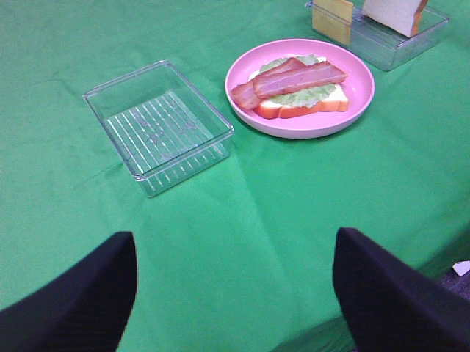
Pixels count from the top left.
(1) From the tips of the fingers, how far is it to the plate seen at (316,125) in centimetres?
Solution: About 40.4 cm
